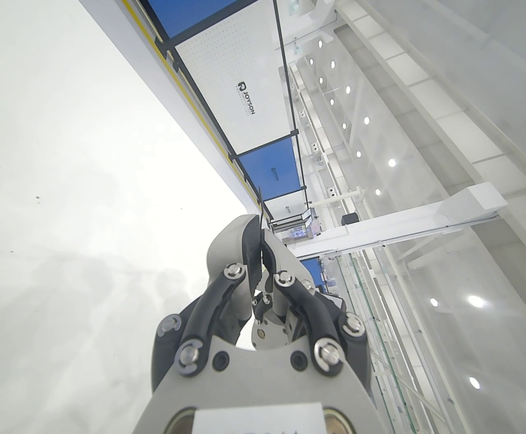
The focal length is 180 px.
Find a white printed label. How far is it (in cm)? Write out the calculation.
Location: (296, 418)
Edge pixels: (194, 418), (323, 418)
Apparent span = 323 - 194 = 129 px
True span: about 3.5 cm
Distance = focal length * true span / apparent span = 180 * 3.5 / 129 = 4.9 cm
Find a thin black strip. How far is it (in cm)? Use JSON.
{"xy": [293, 133], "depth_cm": 207.8}
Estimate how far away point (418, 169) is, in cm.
292.9
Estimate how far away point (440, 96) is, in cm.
264.0
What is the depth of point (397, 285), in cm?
391.5
